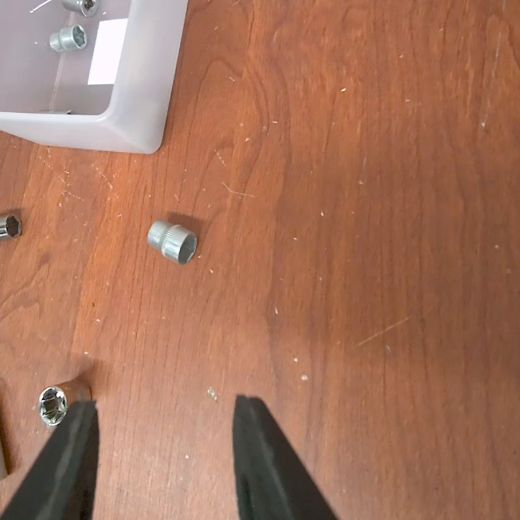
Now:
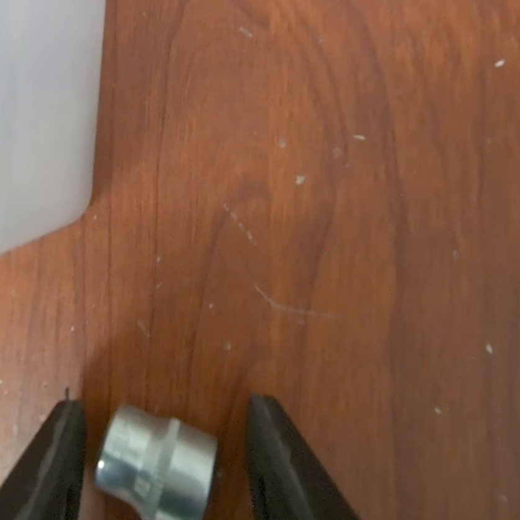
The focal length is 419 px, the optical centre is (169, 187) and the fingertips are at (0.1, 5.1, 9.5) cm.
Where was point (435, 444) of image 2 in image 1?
[292, 252]
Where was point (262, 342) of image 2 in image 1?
[223, 205]
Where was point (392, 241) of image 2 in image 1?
[283, 166]
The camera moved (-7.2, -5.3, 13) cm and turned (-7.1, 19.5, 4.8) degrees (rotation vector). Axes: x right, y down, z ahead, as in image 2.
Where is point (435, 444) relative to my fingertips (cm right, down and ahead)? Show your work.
Same point in image 1: (292, 252)
Lens distortion: small
Corrected for the turn = (292, 252) rotated by (7.1, -19.5, -4.8) degrees = (148, 193)
Shift in x = 148 - 435 = -287 px
Pixels from centre = 148 - 169 = -21 px
Depth = (focal length * move right - pixels from centre * move ahead) / shift = (419 * (-7.2) - (-21) * 13) / (-287) = (-3016.8 - (-273)) / (-287) = -2743.8 / (-287) = 9.6 cm
Right of the camera ≈ 6.1 cm
Down from the camera ≈ 5.5 cm
From the fingertips = (right, down, depth) - fingertips = (6.1, 5.5, 9.6) - (0.1, 5.1, 9.5) = (6.0, 0.4, 0.1) cm
Between the fingers? no
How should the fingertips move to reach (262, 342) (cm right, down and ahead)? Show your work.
Same point in image 1: (223, 205)
Lens distortion: small
Corrected for the turn = (223, 205) rotated by (7.1, -19.5, -4.8) degrees = (78, 154)
Shift in y = 154 - 342 = -188 px
Pixels from centre = 154 - 187 = -33 px
Depth = (focal length * move down - pixels from centre * move ahead) / shift = (419 * (-5.3) - (-33) * 13) / (-188) = (-2220.7 - (-429)) / (-188) = -1791.7 / (-188) = 9.5 cm
Right of the camera ≈ 2.1 cm
Down from the camera ≈ 3.3 cm
From the fingertips = (right, down, depth) - fingertips = (2.1, 3.3, 9.5) - (0.1, 5.1, 9.5) = (2.0, -1.8, 0.0) cm
Between the fingers? maybe
